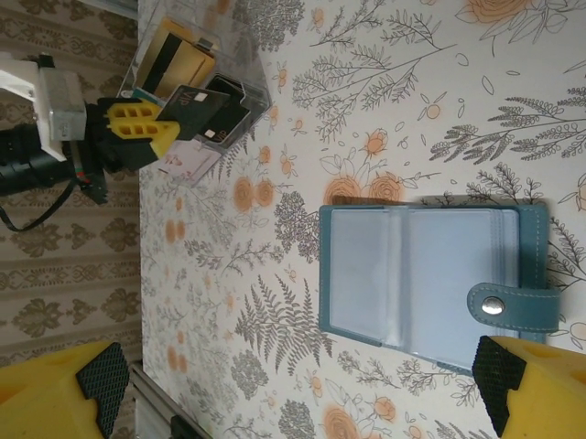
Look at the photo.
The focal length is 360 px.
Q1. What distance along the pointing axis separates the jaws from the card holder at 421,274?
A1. 0.126 m

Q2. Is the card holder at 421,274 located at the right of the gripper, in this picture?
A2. yep

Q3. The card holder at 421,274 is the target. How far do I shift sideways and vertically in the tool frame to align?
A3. right: 0.082 m, down: 0.060 m

